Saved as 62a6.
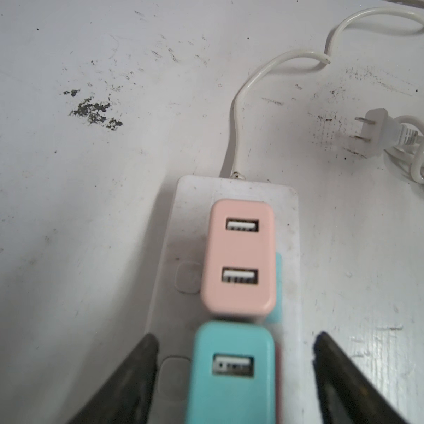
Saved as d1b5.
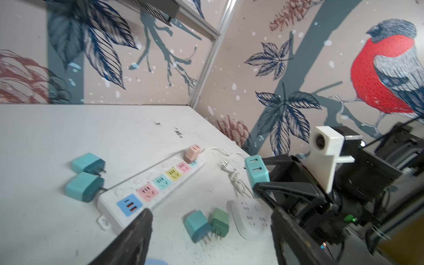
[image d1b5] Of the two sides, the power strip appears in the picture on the left.
